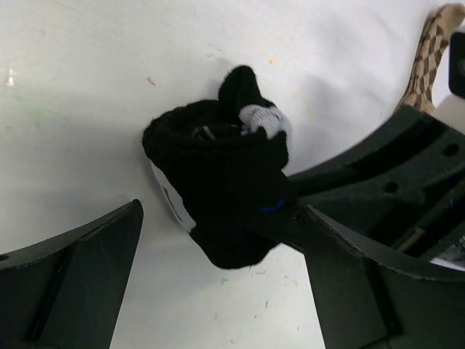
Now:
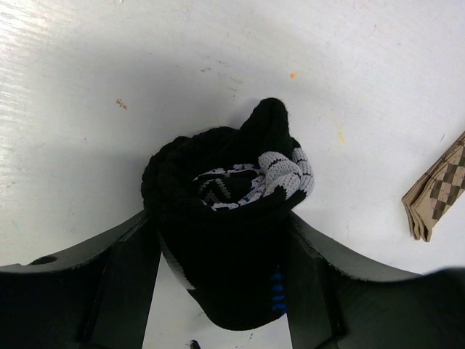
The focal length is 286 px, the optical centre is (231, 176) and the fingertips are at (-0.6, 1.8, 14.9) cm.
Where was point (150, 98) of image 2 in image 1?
[171, 77]
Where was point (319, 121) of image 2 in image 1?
[293, 99]
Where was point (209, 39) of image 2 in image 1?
[210, 31]
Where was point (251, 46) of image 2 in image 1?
[240, 37]
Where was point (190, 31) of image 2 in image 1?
[197, 24]
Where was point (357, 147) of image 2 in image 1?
[323, 121]
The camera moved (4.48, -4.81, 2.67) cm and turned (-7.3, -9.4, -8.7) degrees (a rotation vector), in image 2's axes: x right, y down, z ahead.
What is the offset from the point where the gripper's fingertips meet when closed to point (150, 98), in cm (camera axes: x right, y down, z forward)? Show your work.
Same point in image 1: (171, 77)
Lens distortion: small
Without the rotation = (171, 77) rotated by (7.3, 9.4, 8.7) degrees = (236, 31)
Shift in x = 236 - 150 = 86 px
Pixels from centre = 236 - 231 = 5 px
Depth = (focal length * move right - pixels from centre * move ahead) / shift = (286 * 4.48 - 5 * 2.67) / 86 = (1281.28 - 13.35) / 86 = 1267.93 / 86 = 14.7 cm
Right of the camera = (x - centre x) * depth / focal length = (150 - 231) * 14.7 / 286 = -4.2 cm
Down from the camera = (y - centre y) * depth / focal length = (98 - 176) * 14.7 / 286 = -4.0 cm
From the fingertips = (right, down, depth) - fingertips = (-4.2, -4.0, 14.7) - (-0.6, 1.8, 14.9) = (-3.6, -5.8, -0.2) cm
Is that point where the fingertips would close? no
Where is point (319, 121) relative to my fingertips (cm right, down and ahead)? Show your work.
Same point in image 1: (293, 99)
Lens distortion: small
Without the rotation = (293, 99) rotated by (7.3, 9.4, 8.7) degrees = (364, 68)
Shift in y = 68 - 121 = -53 px
Pixels from centre = 68 - 176 = -108 px
Depth = (focal length * move down - pixels from centre * move ahead) / shift = (286 * (-4.81) - (-108) * 2.67) / (-53) = (-1375.66 - (-288.36)) / (-53) = -1087.3 / (-53) = 20.5 cm
Right of the camera = (x - centre x) * depth / focal length = (319 - 231) * 20.5 / 286 = 6.3 cm
Down from the camera = (y - centre y) * depth / focal length = (121 - 176) * 20.5 / 286 = -3.9 cm
From the fingertips = (right, down, depth) - fingertips = (6.3, -3.9, 20.5) - (-0.6, 1.8, 14.9) = (6.9, -5.7, 5.6) cm
Is that point where the fingertips would close? no
